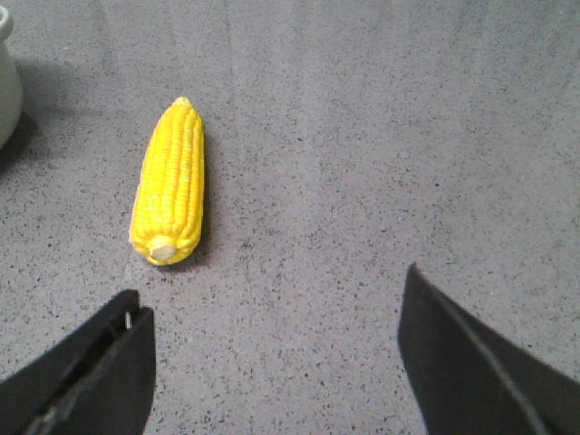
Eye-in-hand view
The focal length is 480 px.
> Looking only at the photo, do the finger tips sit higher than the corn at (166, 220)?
No.
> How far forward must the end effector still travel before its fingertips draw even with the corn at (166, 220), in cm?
18.8cm.
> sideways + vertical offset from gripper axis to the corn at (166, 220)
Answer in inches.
Left: 2.7in / down: 2.3in.
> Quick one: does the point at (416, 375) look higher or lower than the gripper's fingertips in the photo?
Lower.
